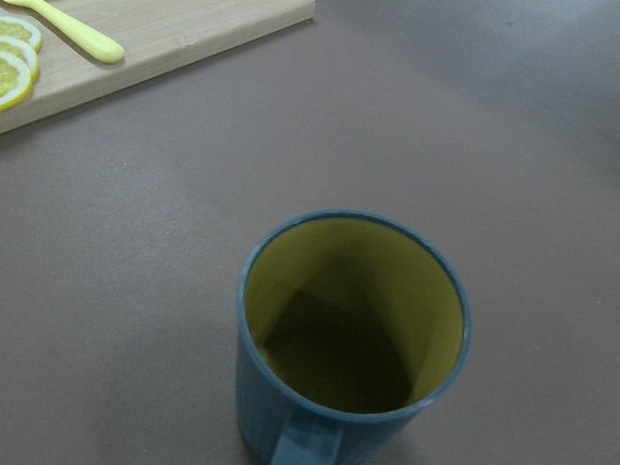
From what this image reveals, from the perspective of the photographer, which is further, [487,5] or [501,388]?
[487,5]

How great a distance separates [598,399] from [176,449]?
0.726 ft

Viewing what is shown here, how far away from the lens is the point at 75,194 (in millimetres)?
300

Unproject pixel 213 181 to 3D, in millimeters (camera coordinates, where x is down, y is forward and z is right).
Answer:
(-33, 324, -63)

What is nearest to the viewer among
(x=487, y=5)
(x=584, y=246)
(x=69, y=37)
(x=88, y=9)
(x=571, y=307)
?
(x=571, y=307)

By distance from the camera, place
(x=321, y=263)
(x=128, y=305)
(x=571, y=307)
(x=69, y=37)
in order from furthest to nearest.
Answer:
(x=69, y=37)
(x=571, y=307)
(x=128, y=305)
(x=321, y=263)

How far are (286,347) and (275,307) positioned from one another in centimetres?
3.1

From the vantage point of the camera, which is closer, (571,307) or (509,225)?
(571,307)

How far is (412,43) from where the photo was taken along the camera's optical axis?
479 millimetres

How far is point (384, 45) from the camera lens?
468 mm

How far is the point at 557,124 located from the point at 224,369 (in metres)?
0.35

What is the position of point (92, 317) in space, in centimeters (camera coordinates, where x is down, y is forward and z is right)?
(4.3, 25.2, -11.1)

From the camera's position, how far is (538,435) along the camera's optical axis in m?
0.25

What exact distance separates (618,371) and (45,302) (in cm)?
31.6

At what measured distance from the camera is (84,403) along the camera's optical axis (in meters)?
0.23

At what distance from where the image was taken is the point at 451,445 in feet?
0.79

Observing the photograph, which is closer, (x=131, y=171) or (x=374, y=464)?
(x=374, y=464)

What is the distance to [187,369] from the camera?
243 mm

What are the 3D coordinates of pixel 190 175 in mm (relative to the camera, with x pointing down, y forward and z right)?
(-37, 325, -78)

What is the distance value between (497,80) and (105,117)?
0.34m

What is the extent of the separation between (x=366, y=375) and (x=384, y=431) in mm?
82

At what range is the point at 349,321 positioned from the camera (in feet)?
0.81

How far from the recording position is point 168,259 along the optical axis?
281 mm
